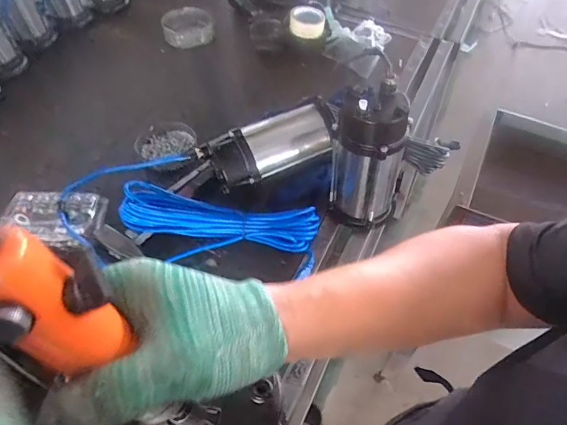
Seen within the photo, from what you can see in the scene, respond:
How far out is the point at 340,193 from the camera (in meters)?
0.798

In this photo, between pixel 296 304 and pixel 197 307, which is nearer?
pixel 197 307

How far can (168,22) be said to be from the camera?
1279mm

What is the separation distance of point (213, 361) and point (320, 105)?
2.344 feet

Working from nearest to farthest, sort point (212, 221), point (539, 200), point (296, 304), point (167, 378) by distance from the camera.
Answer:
point (167, 378) → point (296, 304) → point (212, 221) → point (539, 200)

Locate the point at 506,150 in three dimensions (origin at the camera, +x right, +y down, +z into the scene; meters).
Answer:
(0.629, -0.171, 1.104)

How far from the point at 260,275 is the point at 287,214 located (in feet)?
0.426

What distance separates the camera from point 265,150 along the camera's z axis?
860mm

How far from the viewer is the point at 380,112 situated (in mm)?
658

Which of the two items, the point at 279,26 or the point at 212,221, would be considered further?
the point at 279,26

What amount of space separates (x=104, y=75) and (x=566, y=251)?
1.240 meters

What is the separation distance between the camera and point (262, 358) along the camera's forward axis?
8.98 inches

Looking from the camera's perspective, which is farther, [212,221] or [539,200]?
[539,200]

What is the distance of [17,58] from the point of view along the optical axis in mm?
1184

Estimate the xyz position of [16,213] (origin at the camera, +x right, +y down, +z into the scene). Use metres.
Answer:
(-0.503, 0.007, 0.855)

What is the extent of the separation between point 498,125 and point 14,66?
126.6 cm

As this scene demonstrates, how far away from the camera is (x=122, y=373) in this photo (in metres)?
0.197

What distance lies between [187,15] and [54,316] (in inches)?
50.26

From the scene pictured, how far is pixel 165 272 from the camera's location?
0.233 m

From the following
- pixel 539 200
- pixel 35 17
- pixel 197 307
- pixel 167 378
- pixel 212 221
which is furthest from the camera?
pixel 35 17

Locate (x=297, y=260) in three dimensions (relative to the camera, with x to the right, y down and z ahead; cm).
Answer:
(3.1, 9.7, 80.2)

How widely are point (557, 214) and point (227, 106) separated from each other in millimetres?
1006

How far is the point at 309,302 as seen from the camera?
25.4cm
